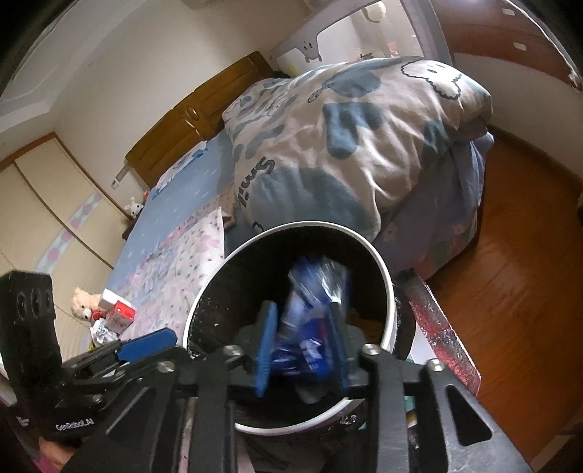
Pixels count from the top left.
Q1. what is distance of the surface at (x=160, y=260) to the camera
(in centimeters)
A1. 45.0 centimeters

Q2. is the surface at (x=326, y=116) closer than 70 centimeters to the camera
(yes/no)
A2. yes

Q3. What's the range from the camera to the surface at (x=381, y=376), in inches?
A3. 2.5 inches

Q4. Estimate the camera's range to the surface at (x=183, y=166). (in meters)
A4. 1.685 meters

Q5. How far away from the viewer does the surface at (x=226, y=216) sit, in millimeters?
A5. 507 millimeters

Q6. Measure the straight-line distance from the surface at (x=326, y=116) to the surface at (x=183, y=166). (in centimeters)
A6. 175.6 centimeters

